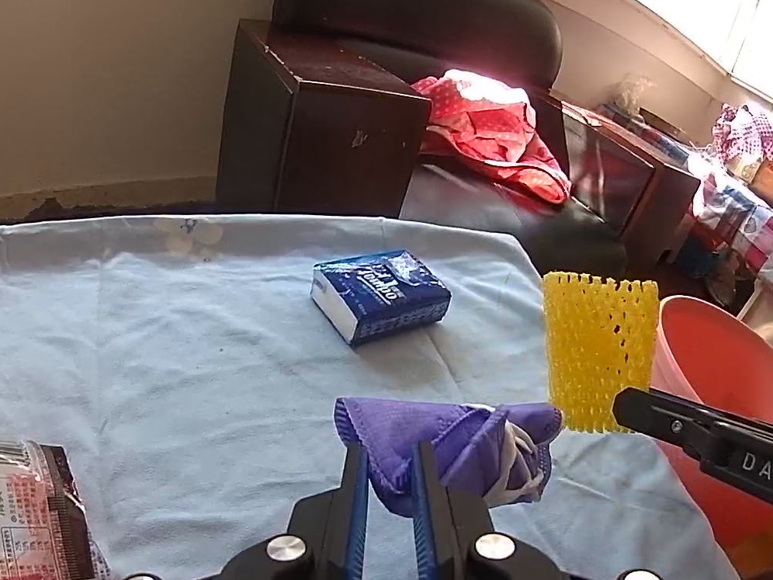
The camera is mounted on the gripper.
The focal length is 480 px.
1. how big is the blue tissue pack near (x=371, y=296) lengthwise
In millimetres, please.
78
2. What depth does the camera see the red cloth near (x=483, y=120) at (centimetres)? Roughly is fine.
91
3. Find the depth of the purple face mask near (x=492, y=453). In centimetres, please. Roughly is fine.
13
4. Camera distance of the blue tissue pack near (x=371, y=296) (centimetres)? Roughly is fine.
28
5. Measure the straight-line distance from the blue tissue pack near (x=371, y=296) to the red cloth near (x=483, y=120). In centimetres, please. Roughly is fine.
79
